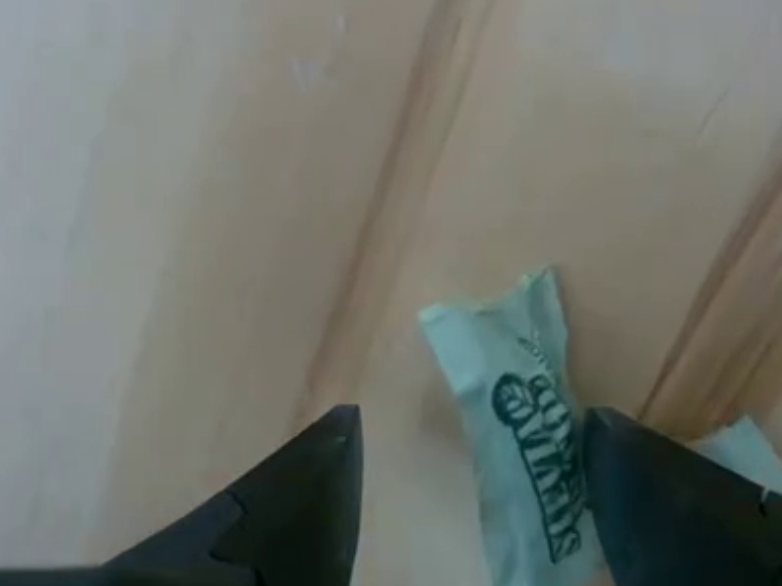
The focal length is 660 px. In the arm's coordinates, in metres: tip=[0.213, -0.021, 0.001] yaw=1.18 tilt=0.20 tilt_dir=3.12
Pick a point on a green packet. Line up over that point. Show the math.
Green packet: pixel (498, 342)
Spot straight below the gripper: (476, 435)
Error right in the picture ≈ 0.003 m
Error up in the picture ≈ 0.015 m
Picture right, in the arm's axes = (cos(yaw), sin(yaw)) = (cos(1.18), sin(1.18)) = (0.381, 0.925)
Picture up, in the arm's axes = (-sin(yaw), cos(yaw)) = (-0.925, 0.381)
Move = error right * picture right + error up * picture up = 0.003 * (0.381, 0.925) + 0.015 * (-0.925, 0.381) = (-0.013, 0.008) m
Target = tip + move = (0.213, -0.021) + (-0.013, 0.008) = (0.200, -0.013) m
Length of the move = sqrt((-0.013)^2 + 0.008^2) = 0.015 m
Already lined up (within 0.02 m)? 0.015 < 0.02, so yes
